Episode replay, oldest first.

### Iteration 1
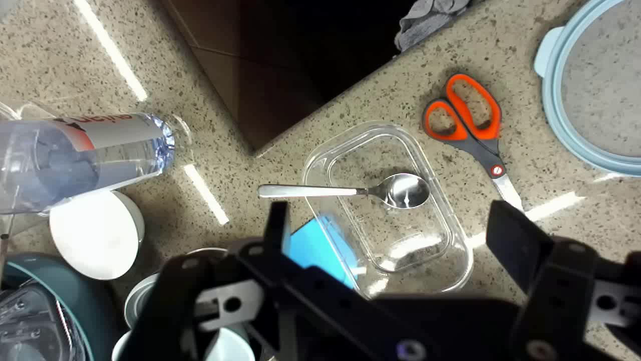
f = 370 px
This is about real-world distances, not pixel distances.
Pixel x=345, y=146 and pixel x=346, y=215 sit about 8.3 cm from each other.

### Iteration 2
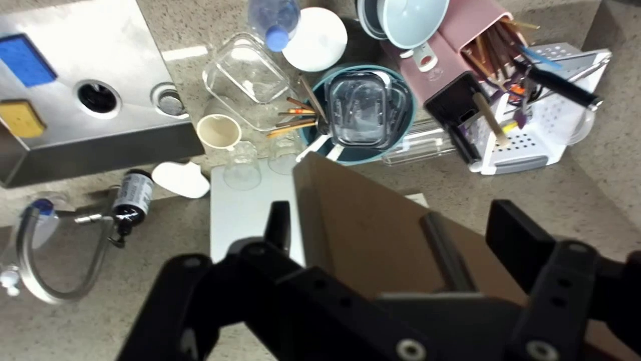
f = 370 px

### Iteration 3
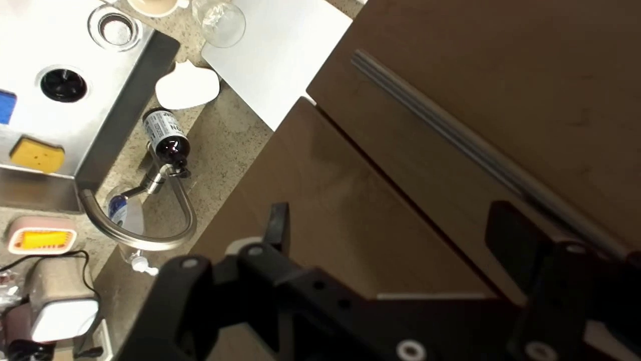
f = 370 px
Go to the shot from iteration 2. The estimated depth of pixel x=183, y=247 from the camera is 89.4 cm.
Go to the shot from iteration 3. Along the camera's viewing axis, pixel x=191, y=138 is 92.3 cm out.
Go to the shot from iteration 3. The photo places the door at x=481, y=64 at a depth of 19.8 cm.
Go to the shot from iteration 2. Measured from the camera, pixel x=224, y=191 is 91.5 cm away.
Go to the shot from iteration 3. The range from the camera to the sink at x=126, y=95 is 91.5 cm.
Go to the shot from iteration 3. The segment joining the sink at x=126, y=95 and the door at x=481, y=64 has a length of 93.2 cm.
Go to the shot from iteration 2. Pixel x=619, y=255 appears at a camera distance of 77.3 cm.
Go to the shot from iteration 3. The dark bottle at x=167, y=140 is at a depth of 78.5 cm.
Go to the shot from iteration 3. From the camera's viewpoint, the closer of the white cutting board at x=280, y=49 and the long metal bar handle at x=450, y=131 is the long metal bar handle.
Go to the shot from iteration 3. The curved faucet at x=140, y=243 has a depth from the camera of 63.5 cm.
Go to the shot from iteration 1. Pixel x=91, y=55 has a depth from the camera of 46.8 cm.
